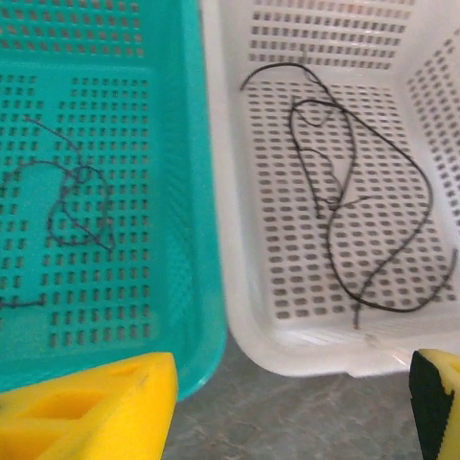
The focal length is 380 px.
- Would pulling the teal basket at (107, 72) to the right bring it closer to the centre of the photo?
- yes
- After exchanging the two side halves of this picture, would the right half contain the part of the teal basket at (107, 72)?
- yes
